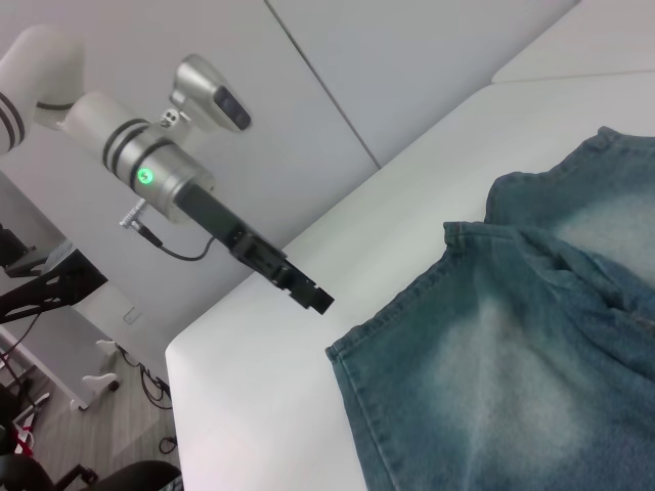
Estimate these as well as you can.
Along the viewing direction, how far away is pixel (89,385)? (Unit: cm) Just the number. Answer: 321
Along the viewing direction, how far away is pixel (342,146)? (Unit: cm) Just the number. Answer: 89
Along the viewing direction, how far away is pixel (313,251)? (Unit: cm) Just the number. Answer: 79
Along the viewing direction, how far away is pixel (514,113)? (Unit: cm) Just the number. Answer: 75
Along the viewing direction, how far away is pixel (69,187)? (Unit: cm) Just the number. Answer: 78
